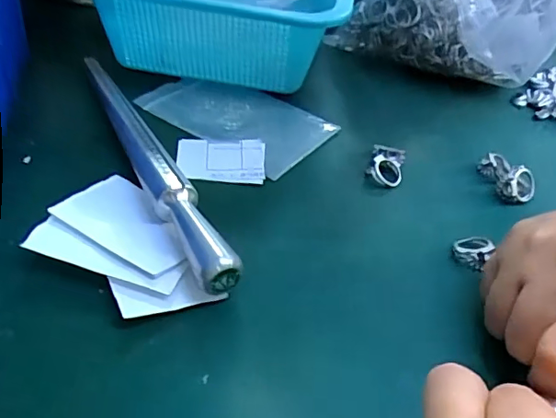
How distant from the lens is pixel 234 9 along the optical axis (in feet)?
1.083

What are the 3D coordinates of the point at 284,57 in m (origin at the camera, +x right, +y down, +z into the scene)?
(0.004, -0.104, 0.363)

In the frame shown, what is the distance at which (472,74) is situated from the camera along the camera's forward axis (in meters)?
0.414

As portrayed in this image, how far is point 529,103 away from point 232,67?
239mm

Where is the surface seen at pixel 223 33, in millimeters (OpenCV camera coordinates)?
(-36, -118, 353)

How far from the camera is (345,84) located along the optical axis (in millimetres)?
431

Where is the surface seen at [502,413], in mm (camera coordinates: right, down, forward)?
(69, 63, 163)

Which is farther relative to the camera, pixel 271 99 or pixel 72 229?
pixel 271 99

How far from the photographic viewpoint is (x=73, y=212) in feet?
0.896

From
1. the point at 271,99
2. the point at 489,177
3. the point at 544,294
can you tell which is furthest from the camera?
the point at 271,99

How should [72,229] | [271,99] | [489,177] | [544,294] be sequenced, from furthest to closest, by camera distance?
[271,99] > [489,177] > [72,229] > [544,294]

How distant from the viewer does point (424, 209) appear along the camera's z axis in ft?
1.048

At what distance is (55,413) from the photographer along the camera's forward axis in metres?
0.204

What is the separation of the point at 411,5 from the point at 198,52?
6.87 inches

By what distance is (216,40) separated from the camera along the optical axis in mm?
359

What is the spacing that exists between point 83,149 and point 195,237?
11.7cm

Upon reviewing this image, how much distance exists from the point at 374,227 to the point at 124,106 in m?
0.181

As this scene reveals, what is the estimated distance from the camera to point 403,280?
28.2 centimetres

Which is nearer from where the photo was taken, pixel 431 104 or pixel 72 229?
pixel 72 229

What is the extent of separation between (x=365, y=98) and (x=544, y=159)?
137mm

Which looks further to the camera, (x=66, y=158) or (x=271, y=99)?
(x=271, y=99)

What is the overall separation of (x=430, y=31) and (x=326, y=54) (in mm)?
93

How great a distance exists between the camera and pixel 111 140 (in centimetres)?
32.8
